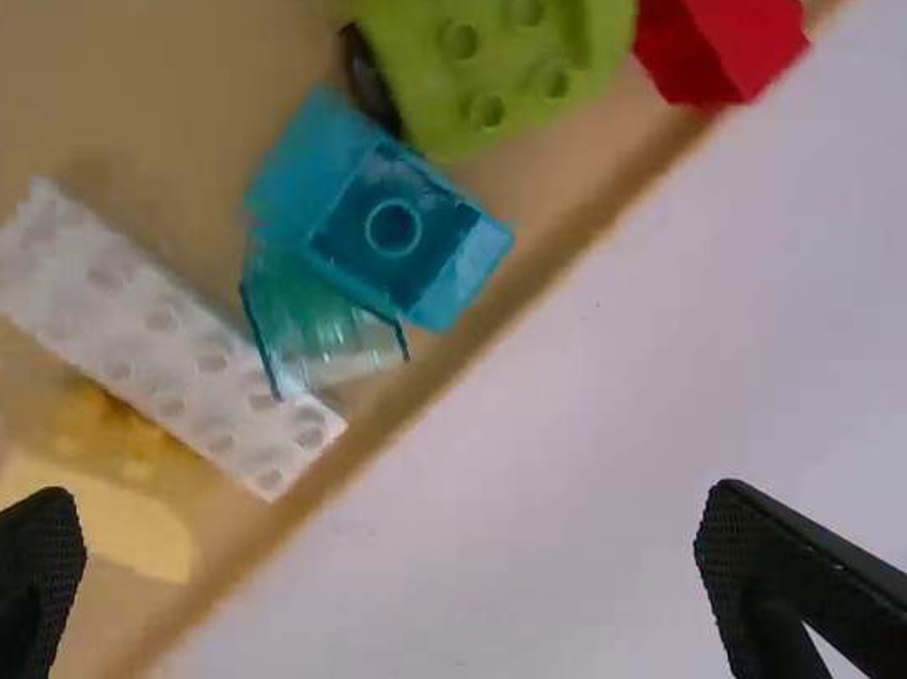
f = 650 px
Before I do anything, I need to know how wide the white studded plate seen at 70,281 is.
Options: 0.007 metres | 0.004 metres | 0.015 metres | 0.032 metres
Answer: 0.032 metres
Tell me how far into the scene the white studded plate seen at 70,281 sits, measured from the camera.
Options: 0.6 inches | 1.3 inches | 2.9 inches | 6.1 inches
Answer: 6.1 inches
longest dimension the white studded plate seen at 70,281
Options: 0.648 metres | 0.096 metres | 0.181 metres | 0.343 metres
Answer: 0.096 metres
